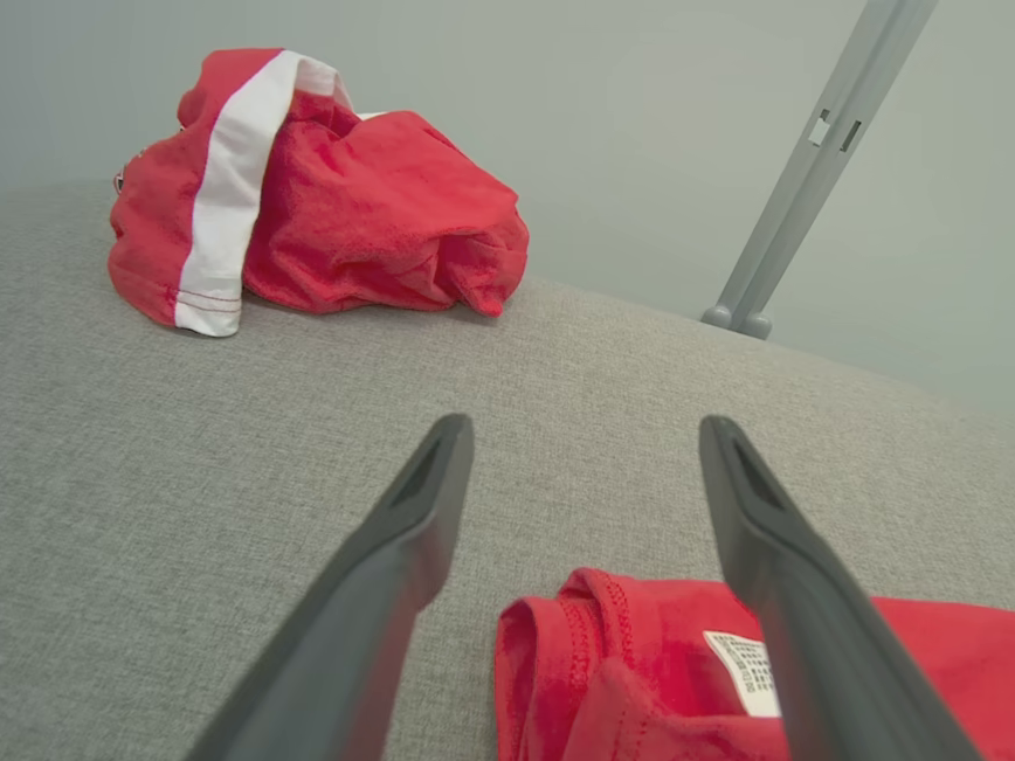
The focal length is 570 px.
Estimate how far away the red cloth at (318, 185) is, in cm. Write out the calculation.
Actual span ≈ 17.5 cm
Edge pixels: (117, 200), (488, 174)
Apparent span = √((488 - 117)² + (200 - 174)²) = 372 px
Distance = focal length × actual span / apparent span = 570 × 17.5 / 372 = 26.8 cm
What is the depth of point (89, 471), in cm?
19.0
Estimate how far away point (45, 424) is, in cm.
19.9
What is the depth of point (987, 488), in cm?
34.9
